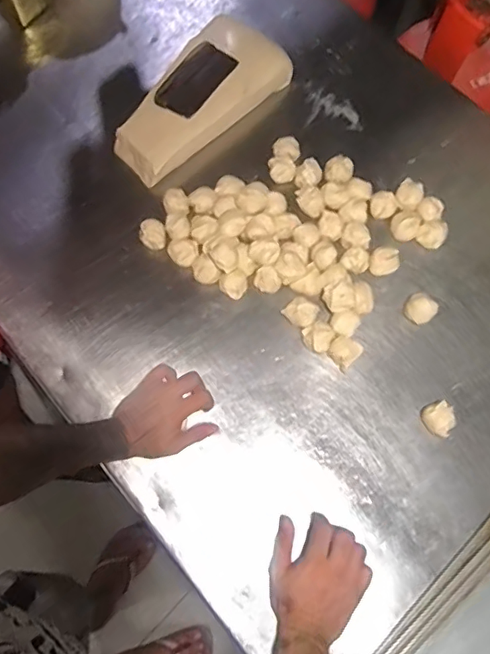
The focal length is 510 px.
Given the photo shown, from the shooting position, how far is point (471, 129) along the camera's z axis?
35.01 inches

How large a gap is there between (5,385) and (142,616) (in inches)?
28.79

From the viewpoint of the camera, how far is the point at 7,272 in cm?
78.5

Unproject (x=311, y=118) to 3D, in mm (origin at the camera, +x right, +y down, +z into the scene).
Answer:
(116, -362, 893)

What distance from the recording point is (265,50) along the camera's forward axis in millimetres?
881

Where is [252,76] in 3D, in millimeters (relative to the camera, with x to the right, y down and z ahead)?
(12, -414, 852)

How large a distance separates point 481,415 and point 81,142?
75.8 centimetres

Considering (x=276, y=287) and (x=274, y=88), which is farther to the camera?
(x=274, y=88)

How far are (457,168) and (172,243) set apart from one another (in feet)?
1.590

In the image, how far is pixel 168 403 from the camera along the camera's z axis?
66.0 cm

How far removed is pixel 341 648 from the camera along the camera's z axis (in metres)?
0.618

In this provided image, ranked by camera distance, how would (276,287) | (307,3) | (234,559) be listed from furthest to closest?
(307,3) → (276,287) → (234,559)

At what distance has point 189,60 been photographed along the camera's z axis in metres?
0.855

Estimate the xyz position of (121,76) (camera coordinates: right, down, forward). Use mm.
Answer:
(-215, -438, 899)

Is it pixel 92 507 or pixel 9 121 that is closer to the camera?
pixel 9 121

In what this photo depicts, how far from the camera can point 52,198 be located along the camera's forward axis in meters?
0.835

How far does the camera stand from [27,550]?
1319mm

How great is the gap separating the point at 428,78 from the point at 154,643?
1.397 m

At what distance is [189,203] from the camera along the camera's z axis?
0.806 m

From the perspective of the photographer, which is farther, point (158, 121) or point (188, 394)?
point (158, 121)

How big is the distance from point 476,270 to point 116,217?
56.2 cm

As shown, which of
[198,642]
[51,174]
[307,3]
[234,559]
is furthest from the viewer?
[198,642]

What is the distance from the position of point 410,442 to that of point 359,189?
0.389 metres
